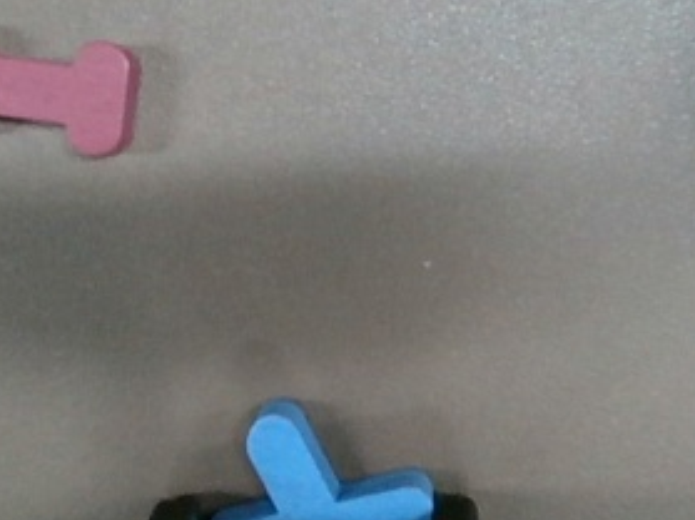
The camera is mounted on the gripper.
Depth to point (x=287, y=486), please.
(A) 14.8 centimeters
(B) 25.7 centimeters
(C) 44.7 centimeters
(A) 14.8 centimeters
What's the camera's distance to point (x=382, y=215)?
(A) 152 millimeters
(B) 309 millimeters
(A) 152 millimeters
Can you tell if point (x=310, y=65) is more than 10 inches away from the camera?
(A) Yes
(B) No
(B) No
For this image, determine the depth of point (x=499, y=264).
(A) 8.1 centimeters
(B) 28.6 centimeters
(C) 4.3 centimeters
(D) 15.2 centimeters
(D) 15.2 centimeters
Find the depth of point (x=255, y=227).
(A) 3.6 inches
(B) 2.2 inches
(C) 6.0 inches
(C) 6.0 inches
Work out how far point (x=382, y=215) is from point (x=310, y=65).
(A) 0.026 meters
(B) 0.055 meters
(A) 0.026 meters
